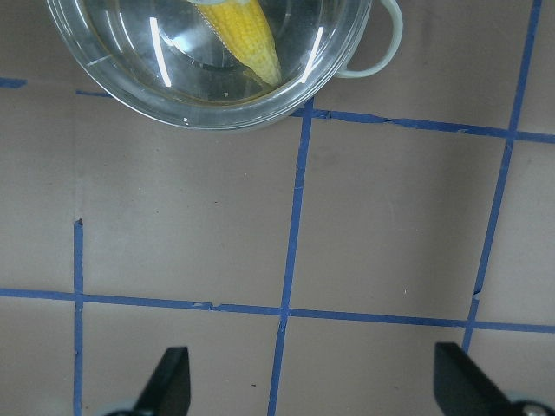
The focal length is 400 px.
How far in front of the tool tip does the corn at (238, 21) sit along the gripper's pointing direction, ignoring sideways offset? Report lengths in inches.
7.6 inches or so.
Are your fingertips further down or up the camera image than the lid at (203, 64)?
In the camera image, the fingertips appear further down.
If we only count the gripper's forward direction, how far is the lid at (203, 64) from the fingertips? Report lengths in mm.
The lid at (203, 64): 259 millimetres.
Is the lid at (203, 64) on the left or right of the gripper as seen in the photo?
Should be left.
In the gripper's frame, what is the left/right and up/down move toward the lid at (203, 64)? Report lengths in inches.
Aligning the claw with the lid at (203, 64) in the gripper's frame takes 3.5 inches to the left and 7.1 inches up.
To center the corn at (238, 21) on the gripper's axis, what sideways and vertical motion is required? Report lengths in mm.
Move the gripper 47 millimetres to the left and 198 millimetres up.
